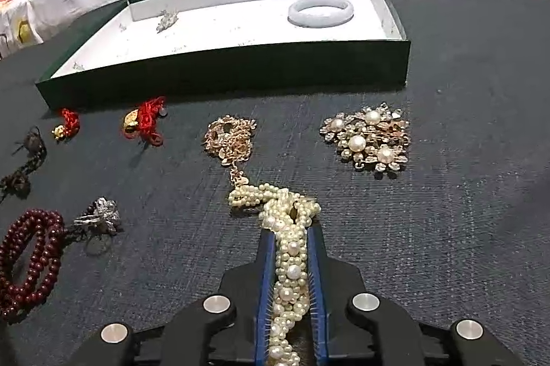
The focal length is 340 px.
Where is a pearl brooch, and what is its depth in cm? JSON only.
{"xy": [368, 137], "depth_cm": 18.1}
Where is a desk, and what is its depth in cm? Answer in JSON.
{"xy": [533, 227], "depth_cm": 13.3}
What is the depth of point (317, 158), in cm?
18.6
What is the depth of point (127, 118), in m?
0.228
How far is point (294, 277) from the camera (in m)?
0.117
